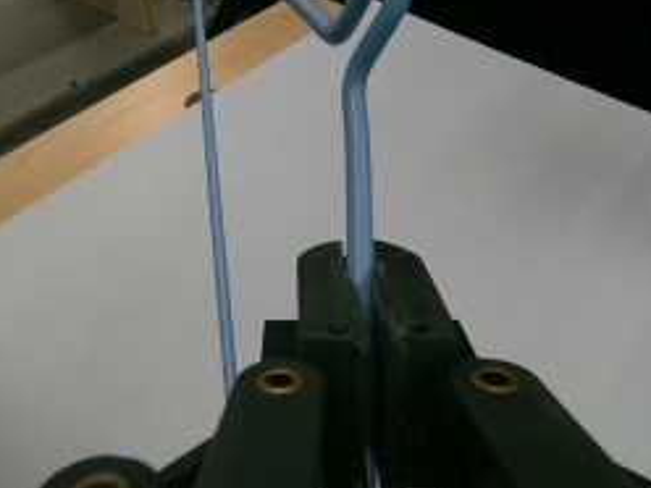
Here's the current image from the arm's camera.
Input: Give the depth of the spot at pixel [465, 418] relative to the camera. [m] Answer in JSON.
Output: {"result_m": 0.068}
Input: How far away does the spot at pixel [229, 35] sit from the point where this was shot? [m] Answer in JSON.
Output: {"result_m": 0.637}
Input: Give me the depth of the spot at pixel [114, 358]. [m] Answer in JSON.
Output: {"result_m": 0.359}
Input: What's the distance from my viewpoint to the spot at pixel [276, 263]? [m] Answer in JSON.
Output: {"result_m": 0.416}
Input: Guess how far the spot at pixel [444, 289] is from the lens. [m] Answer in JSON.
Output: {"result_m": 0.409}
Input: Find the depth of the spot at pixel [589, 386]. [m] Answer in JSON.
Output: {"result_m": 0.366}
